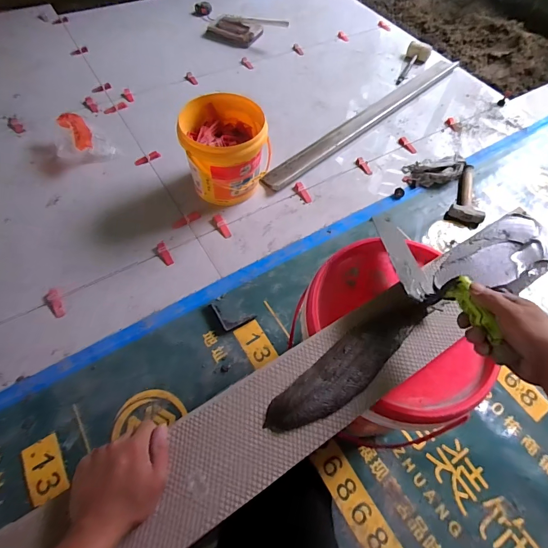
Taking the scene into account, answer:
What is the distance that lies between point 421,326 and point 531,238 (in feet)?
0.998

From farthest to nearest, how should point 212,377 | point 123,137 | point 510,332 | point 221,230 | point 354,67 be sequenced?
point 354,67 > point 123,137 > point 221,230 > point 212,377 > point 510,332

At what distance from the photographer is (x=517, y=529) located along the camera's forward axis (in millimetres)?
757

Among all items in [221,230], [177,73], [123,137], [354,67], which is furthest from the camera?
[354,67]

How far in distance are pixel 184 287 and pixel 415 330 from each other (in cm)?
63.3

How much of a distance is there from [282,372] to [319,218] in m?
0.689

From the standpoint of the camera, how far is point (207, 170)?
3.277ft

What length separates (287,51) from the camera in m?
1.618

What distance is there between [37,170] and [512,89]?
6.519ft

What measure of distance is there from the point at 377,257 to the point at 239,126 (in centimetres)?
66.9

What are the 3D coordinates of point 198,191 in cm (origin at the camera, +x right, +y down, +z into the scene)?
(-23.5, -26.3, 111.2)

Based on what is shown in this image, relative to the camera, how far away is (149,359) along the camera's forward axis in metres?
0.837

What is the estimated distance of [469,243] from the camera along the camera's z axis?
657mm

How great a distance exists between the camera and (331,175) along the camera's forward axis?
121.6cm

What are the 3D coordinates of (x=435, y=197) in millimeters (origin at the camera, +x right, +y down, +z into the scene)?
(550, -266, 1209)

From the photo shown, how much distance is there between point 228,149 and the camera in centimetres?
94.6

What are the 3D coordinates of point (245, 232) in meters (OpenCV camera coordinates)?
(-0.085, -0.130, 1.077)

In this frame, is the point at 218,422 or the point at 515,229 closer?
the point at 218,422

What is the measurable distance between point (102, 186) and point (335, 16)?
152.3cm

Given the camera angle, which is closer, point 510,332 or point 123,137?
point 510,332

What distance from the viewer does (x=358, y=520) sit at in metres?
0.741

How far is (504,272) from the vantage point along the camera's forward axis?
0.623 meters

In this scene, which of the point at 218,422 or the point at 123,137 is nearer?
the point at 218,422
